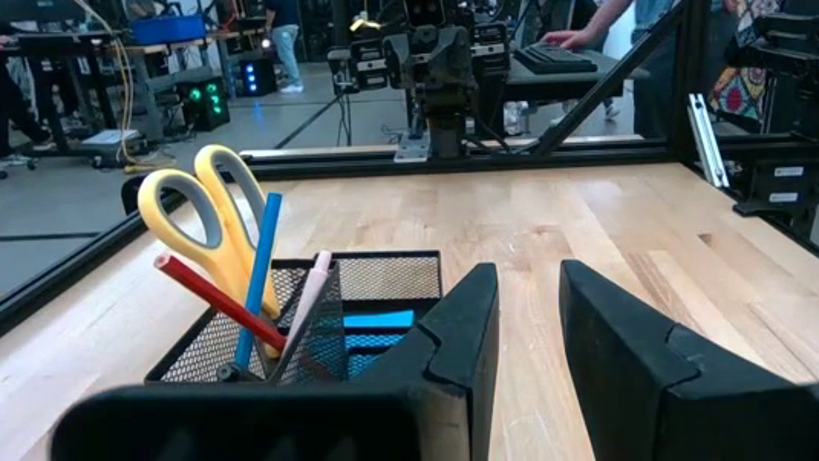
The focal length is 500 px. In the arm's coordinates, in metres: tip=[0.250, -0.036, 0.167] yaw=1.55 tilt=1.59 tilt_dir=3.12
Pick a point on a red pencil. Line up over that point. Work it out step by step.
Red pencil: at (170, 264)
Where the gripper would land: below the picture
Gap right in the picture ≈ -0.134 m
Gap up in the picture ≈ 0.078 m
Picture right, in the arm's axes = (cos(yaw), sin(yaw)) = (cos(1.55), sin(1.55)) = (0.021, 1.000)
Picture up, in the arm's axes = (-sin(yaw), cos(yaw)) = (-1.000, 0.021)
Move = gap right × picture right + gap up × picture up = -0.134 × (0.021, 1.000) + 0.078 × (-1.000, 0.021) = (-0.081, -0.132) m
New position = tip + move = (0.250, -0.036) + (-0.081, -0.132) = (0.169, -0.168) m
Length of the move = √((-0.081)² + (-0.132)²) = 0.155 m
Already lined up (within 0.02 m)? 0.155 ≥ 0.02, so no
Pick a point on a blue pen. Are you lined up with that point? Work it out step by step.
Blue pen: at (271, 210)
Where the gripper would land: below the picture
Gap right in the picture ≈ -0.118 m
Gap up in the picture ≈ 0.141 m
Picture right, in the arm's axes = (cos(yaw), sin(yaw)) = (cos(1.55), sin(1.55)) = (0.021, 1.000)
Picture up, in the arm's axes = (-sin(yaw), cos(yaw)) = (-1.000, 0.021)
Move = gap right × picture right + gap up × picture up = -0.118 × (0.021, 1.000) + 0.141 × (-1.000, 0.021) = (-0.143, -0.115) m
New position = tip + move = (0.250, -0.036) + (-0.143, -0.115) = (0.107, -0.151) m
Length of the move = √((-0.143)² + (-0.115)²) = 0.184 m
Lined up (within 0.02 m)? 0.184 ≥ 0.02, so no
